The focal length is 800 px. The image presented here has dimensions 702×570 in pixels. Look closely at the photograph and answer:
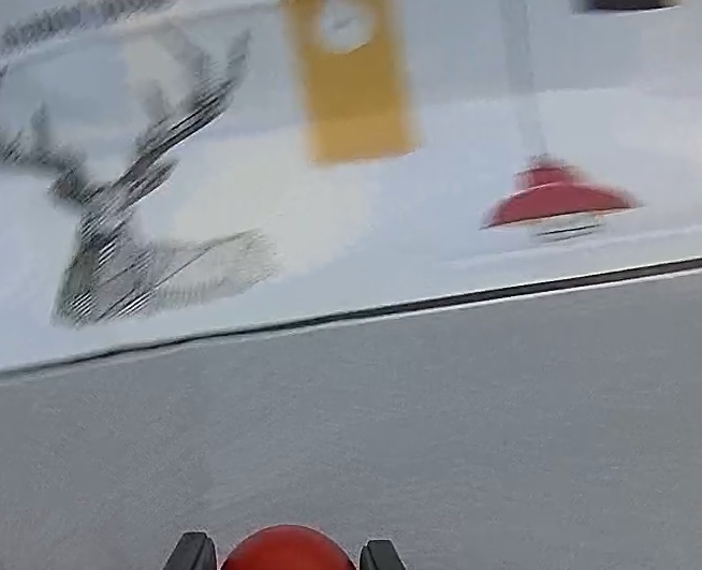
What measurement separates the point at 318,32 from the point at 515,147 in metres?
0.129

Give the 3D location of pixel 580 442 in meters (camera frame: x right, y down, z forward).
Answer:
(0.091, 0.061, 0.304)

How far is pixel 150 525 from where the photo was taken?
304mm

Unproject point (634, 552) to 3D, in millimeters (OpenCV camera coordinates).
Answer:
(104, 93, 264)

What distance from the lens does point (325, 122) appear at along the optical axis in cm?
46.2

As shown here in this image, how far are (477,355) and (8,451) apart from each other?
219mm

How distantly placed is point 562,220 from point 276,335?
0.518 feet

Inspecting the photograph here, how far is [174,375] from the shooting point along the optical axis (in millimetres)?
364

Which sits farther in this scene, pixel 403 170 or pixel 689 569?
pixel 403 170

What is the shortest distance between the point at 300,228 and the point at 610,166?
175mm

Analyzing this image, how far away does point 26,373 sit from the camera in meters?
0.381

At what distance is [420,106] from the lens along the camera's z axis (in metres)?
0.458

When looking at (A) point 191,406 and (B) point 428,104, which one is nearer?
(A) point 191,406

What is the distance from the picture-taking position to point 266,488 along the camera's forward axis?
0.310m

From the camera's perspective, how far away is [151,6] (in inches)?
17.00

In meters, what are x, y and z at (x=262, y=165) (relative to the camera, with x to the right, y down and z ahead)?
(-0.051, -0.070, 0.463)

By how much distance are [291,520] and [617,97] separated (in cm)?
31.0

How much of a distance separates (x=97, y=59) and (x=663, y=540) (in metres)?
0.390

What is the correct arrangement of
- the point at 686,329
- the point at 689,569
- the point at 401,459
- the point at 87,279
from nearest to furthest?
the point at 689,569 → the point at 401,459 → the point at 686,329 → the point at 87,279

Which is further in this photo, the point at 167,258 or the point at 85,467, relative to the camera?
the point at 167,258

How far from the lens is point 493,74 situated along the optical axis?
0.450m

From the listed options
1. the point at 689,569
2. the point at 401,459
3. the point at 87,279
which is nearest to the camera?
the point at 689,569

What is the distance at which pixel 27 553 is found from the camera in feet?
0.984
